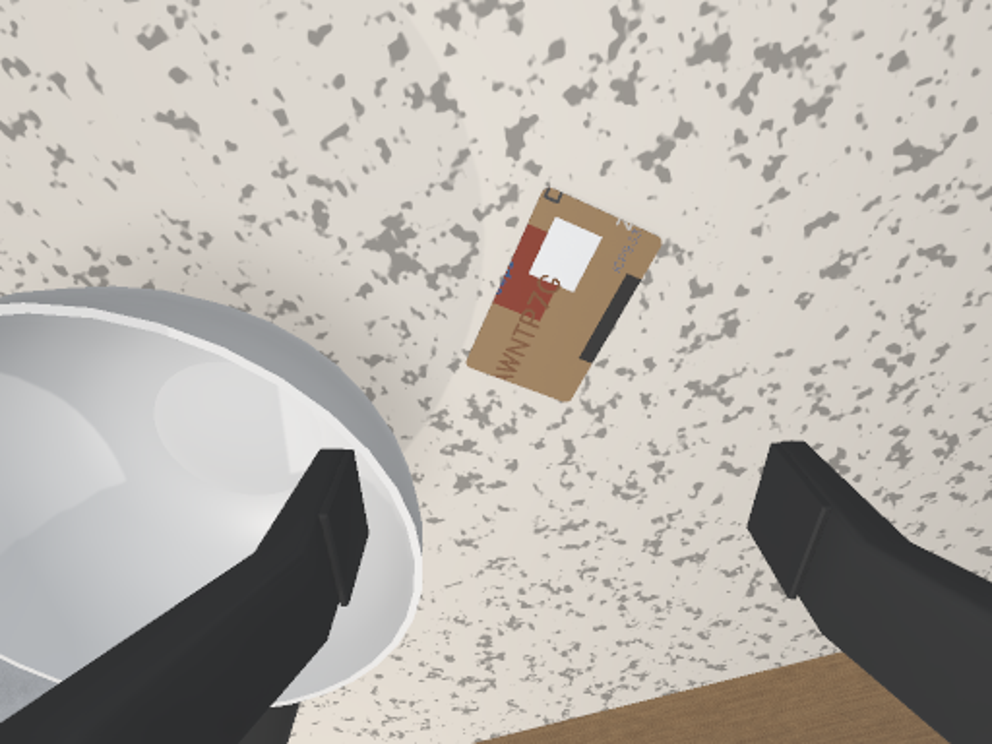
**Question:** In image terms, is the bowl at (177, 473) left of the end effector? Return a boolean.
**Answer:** true

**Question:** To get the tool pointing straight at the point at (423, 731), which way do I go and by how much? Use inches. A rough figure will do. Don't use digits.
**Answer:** three inches to the left / fifteen inches down

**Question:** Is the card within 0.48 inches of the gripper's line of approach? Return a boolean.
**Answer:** false

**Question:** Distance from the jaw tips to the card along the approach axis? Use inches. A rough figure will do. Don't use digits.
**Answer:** six inches

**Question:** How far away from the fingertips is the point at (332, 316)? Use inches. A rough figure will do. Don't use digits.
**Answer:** seven inches

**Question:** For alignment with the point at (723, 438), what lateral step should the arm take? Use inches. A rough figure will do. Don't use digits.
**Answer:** four inches to the right

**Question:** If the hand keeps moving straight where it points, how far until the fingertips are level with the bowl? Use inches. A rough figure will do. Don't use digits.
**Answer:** five inches

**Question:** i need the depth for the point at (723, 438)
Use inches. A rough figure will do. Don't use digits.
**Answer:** ten inches

